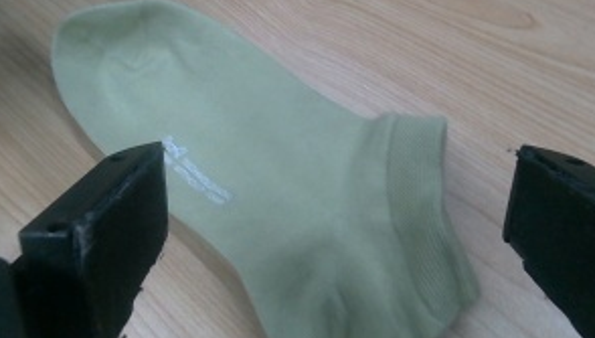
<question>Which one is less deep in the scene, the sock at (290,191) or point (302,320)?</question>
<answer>In this photo, of the sock at (290,191) and point (302,320), the one closer to the camera is point (302,320).</answer>
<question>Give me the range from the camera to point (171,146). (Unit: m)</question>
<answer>Looking through the camera, point (171,146) is about 0.182 m away.</answer>
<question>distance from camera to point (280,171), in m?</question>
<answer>The range from the camera to point (280,171) is 0.178 m.</answer>
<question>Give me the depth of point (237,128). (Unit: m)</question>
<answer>In this image, the depth of point (237,128) is roughly 0.186 m.</answer>
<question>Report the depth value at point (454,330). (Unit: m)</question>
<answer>The camera depth at point (454,330) is 0.149 m.</answer>
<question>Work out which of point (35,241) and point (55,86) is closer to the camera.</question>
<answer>Looking at point (35,241) and point (55,86), the camera sits closer to point (35,241).</answer>
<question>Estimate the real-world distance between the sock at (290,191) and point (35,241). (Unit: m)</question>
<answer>Point (35,241) lies at a distance from the sock at (290,191) of about 0.117 m.</answer>
